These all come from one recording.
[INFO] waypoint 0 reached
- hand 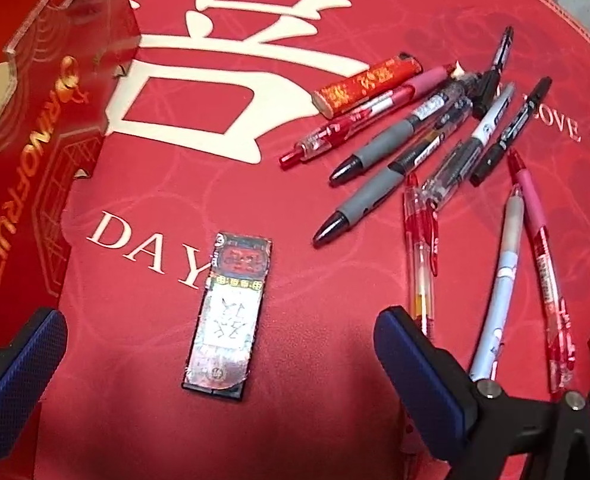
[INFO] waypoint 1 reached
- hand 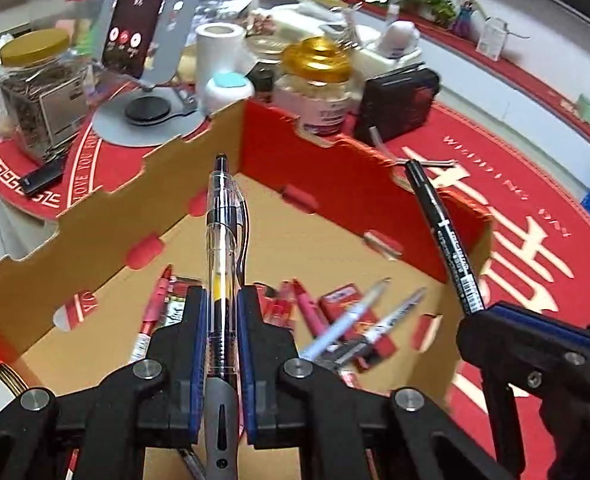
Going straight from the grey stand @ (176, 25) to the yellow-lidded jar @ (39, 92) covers 21.6 centimetres.
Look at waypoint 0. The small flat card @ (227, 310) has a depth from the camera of 13.8 centimetres.
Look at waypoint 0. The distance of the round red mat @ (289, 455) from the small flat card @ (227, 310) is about 6.4 centimetres.
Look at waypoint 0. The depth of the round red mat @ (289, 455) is 12.7 centimetres.
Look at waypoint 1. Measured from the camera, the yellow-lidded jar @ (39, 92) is 35.4 centimetres away.
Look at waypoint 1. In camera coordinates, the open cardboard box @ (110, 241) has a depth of 24.4 centimetres.
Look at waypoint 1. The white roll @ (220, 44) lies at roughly 40.1 centimetres from the camera.
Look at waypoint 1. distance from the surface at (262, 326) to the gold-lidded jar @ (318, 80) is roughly 36.5 centimetres
